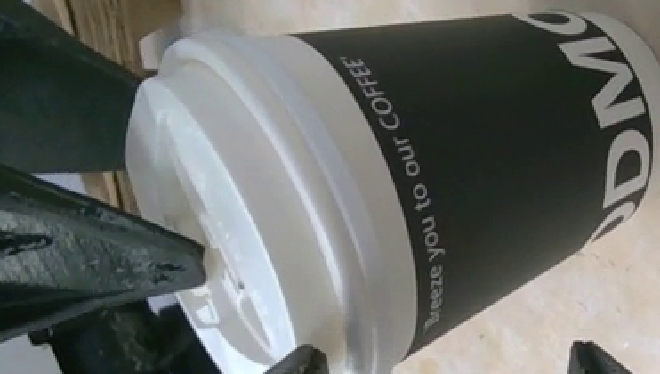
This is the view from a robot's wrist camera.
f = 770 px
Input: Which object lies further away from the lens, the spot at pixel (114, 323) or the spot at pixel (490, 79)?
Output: the spot at pixel (114, 323)
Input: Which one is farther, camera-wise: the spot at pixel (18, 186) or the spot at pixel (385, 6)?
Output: the spot at pixel (385, 6)
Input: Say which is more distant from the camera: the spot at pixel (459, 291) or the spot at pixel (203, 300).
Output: the spot at pixel (203, 300)
